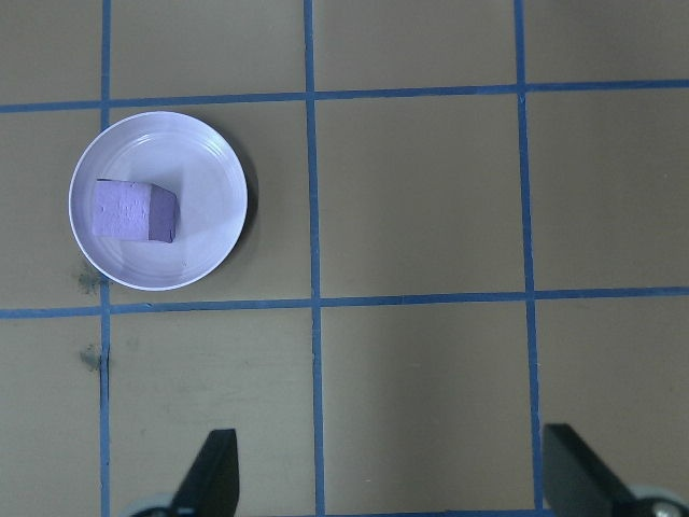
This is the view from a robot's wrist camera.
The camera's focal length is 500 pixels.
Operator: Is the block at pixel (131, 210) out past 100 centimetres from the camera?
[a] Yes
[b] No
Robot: b
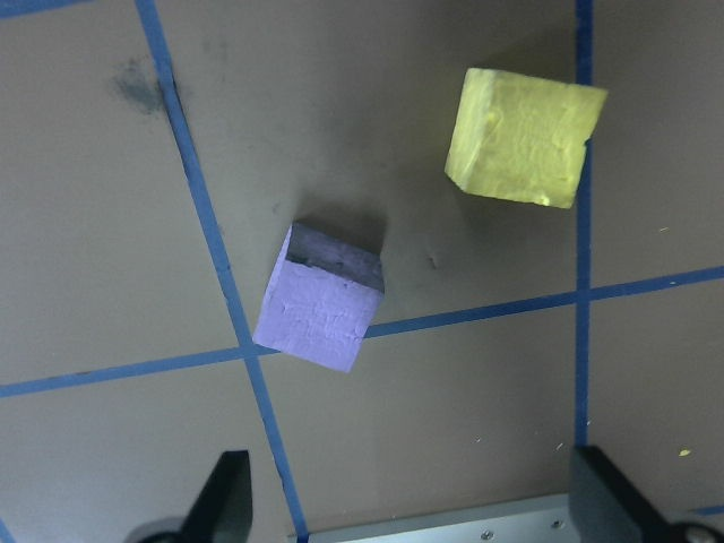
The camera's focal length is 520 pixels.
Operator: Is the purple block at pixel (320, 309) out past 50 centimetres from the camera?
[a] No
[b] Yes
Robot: a
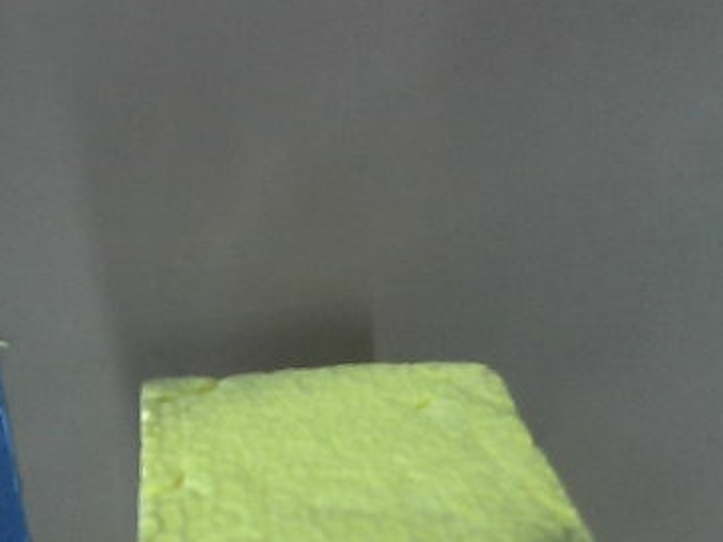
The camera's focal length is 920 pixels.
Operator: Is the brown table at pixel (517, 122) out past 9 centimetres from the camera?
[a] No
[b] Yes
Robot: b
